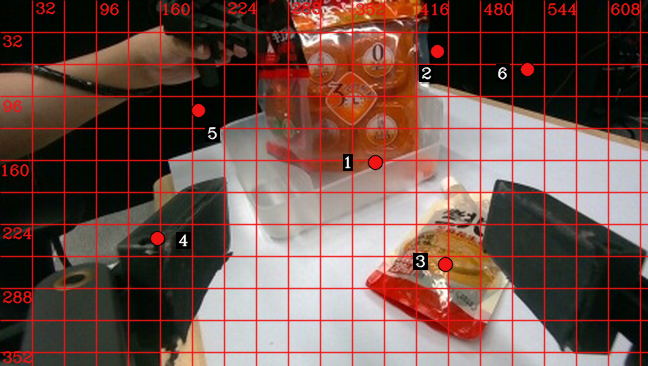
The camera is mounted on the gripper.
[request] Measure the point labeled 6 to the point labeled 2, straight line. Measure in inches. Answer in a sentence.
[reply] The Euclidean distance from the point labeled 6 to the point labeled 2 measures 15 in.
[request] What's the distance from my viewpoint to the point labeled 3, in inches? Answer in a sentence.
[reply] The point labeled 3 is at a depth of 10 in.
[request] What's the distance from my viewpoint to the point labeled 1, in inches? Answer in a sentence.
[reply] Looking through the camera, the point labeled 1 is about 16 in away.
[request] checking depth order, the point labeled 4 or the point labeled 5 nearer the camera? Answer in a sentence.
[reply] The point labeled 4 and the point labeled 5 differ in depth, and the closer of them is the point labeled 4.
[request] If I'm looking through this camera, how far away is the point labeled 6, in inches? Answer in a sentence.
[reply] The point labeled 6 sits 55 in from the camera.
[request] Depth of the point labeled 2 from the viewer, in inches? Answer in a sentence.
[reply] The estimated depth of the point labeled 2 from the camera is 58 in.
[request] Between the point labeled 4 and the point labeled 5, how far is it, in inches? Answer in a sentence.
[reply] Taking depth into account, the point labeled 5 and the point labeled 4 are 53 in apart.
